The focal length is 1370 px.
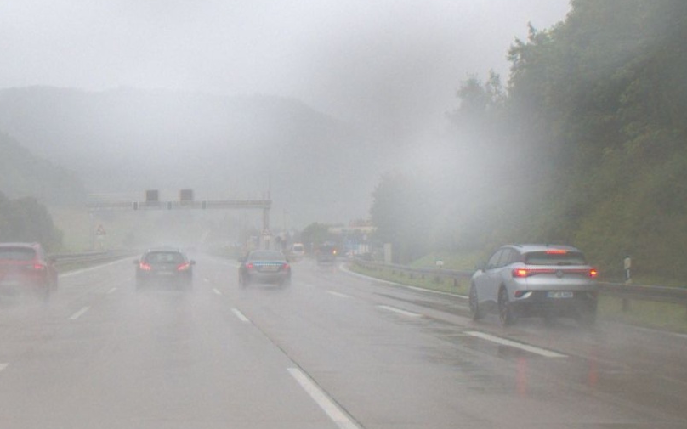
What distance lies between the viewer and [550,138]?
65113mm

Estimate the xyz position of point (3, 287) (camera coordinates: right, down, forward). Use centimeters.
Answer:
(-866, 177, 3440)

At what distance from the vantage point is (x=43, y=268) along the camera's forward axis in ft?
115

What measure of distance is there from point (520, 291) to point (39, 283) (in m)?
13.8

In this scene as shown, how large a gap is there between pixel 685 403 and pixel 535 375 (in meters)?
2.78

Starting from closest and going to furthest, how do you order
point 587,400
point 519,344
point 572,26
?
point 519,344
point 587,400
point 572,26

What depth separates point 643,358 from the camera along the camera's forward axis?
1046 inches

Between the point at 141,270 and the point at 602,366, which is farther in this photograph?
the point at 141,270

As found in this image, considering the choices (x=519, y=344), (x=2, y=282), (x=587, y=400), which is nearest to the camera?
(x=519, y=344)

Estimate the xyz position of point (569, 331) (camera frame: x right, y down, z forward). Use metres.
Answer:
(4.20, 2.10, 26.25)

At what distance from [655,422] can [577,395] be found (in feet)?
4.99

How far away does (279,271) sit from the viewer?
169ft

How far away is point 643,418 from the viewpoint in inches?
1038

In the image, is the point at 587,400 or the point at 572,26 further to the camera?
the point at 572,26

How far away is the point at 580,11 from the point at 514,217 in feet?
30.2

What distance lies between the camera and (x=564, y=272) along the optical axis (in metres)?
26.4

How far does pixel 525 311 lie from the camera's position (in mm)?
26742

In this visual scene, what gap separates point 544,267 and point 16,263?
14.5 meters

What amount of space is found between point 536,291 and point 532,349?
453cm

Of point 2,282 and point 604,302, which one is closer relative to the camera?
point 604,302

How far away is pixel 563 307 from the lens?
87.1 ft

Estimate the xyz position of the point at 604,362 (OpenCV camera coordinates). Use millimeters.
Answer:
(4931, 2686, 26693)

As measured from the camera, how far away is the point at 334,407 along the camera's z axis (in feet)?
44.6
